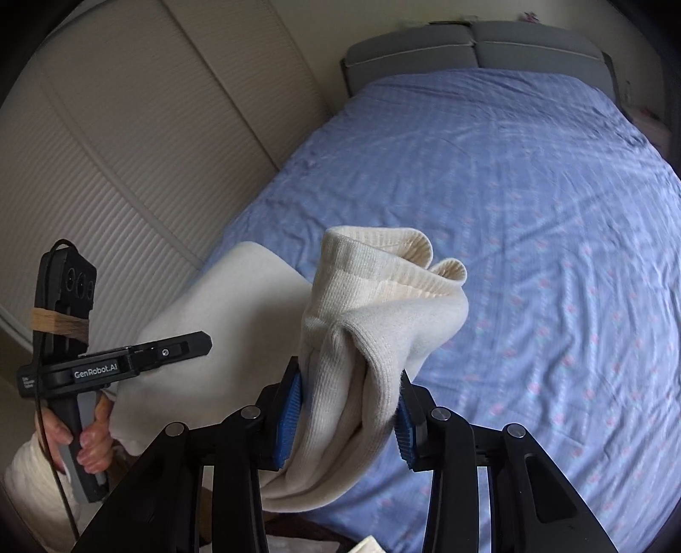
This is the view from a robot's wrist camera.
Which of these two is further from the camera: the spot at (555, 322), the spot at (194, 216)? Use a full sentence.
From the camera's viewpoint, the farther of the spot at (555, 322) and the spot at (194, 216) is the spot at (194, 216).
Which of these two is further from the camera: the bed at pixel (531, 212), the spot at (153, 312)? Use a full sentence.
From the camera's viewpoint, the farther of the bed at pixel (531, 212) and the spot at (153, 312) is the spot at (153, 312).
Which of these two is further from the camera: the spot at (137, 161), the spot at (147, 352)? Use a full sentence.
From the camera's viewpoint, the farther of the spot at (137, 161) and the spot at (147, 352) is the spot at (137, 161).
